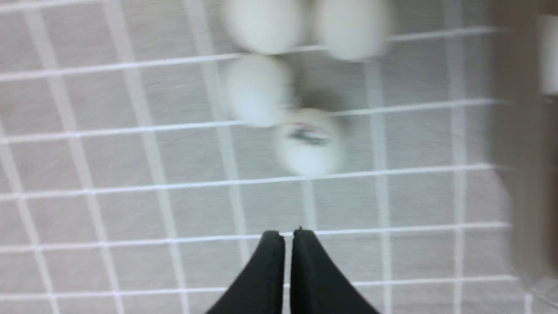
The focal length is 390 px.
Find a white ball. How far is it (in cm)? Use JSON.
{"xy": [308, 136], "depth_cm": 20.8}
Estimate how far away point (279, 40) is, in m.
0.20
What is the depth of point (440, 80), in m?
0.23
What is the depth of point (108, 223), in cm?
26.3
